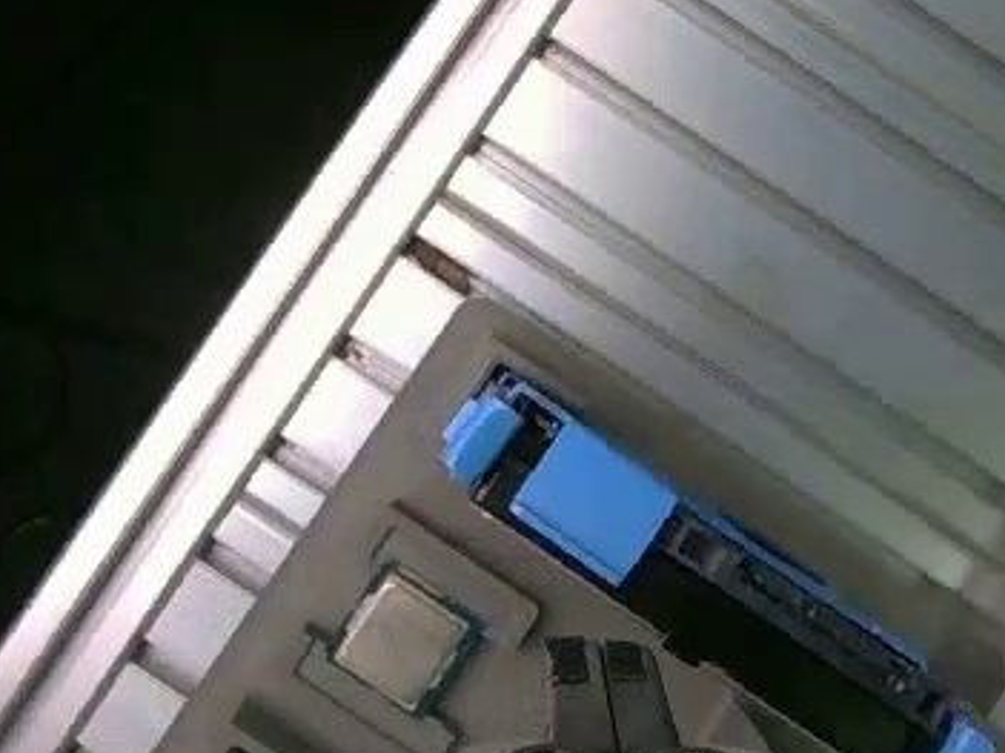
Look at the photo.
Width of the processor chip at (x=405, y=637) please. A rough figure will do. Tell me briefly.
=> I'd say 3 cm.
